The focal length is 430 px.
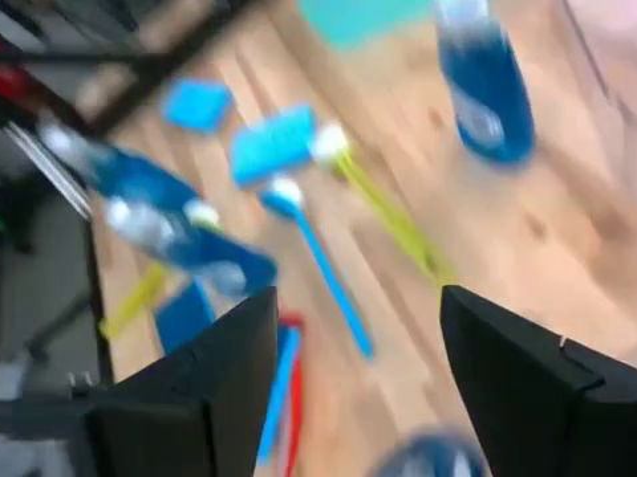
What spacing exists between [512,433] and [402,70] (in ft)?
1.426

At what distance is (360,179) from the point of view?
0.404 meters

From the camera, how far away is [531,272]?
0.318 m

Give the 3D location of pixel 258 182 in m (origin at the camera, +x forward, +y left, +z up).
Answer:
(0.495, 0.069, 0.064)

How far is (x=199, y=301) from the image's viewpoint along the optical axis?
456 millimetres

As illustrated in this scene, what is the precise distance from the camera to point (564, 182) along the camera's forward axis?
0.329 m

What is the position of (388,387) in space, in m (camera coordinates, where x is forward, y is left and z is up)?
(0.338, -0.055, -0.117)

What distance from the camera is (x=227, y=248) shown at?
378 millimetres

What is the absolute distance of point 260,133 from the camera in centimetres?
50.1

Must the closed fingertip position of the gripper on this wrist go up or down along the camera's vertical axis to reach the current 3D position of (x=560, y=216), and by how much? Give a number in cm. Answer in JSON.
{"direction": "up", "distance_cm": 3.5}

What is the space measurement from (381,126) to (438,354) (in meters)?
0.232

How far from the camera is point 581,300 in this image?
0.967 ft

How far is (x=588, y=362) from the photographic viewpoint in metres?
0.068

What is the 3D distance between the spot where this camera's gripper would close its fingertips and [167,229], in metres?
0.256

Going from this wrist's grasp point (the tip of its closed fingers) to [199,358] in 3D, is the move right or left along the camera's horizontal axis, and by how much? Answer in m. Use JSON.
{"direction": "left", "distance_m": 0.032}

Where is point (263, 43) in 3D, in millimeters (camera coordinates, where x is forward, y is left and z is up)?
(592, 75, 268)

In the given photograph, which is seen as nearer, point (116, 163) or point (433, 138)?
point (433, 138)

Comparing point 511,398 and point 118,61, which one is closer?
point 511,398

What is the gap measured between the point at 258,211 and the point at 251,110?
151 mm

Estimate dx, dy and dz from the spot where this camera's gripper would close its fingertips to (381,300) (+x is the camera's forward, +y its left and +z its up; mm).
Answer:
(259, -41, -34)

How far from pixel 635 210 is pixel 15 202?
10.045 feet

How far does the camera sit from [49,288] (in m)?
2.244

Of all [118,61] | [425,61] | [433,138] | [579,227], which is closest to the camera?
[579,227]

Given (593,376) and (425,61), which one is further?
(425,61)

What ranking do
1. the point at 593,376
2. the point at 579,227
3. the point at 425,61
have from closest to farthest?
the point at 593,376
the point at 579,227
the point at 425,61

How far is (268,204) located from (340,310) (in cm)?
13.2

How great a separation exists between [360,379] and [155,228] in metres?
0.199
